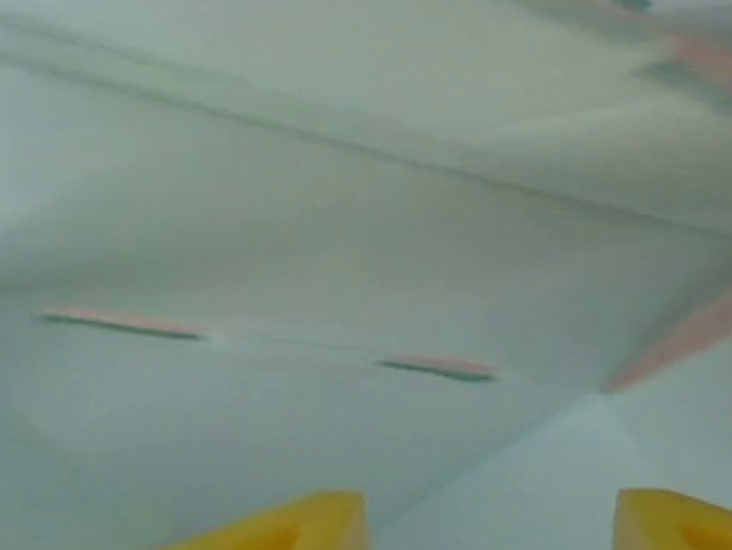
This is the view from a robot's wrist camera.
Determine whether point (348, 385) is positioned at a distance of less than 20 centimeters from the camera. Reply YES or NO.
YES
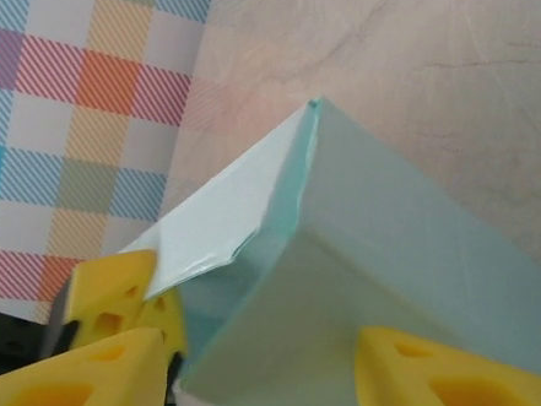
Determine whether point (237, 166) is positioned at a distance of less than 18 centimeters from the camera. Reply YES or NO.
YES
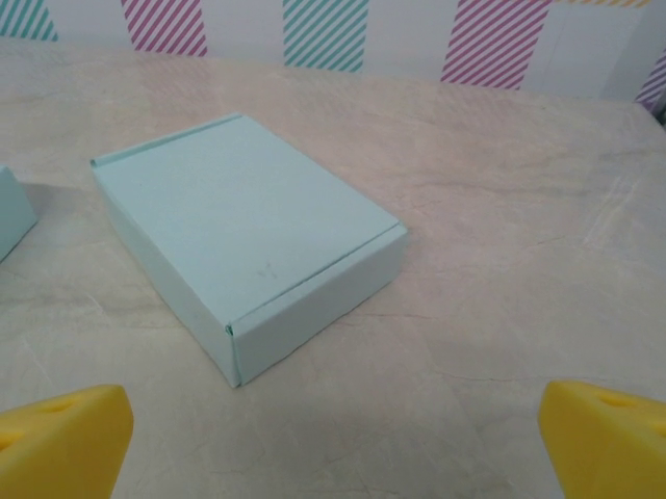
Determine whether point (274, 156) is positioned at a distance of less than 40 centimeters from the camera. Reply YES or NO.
YES
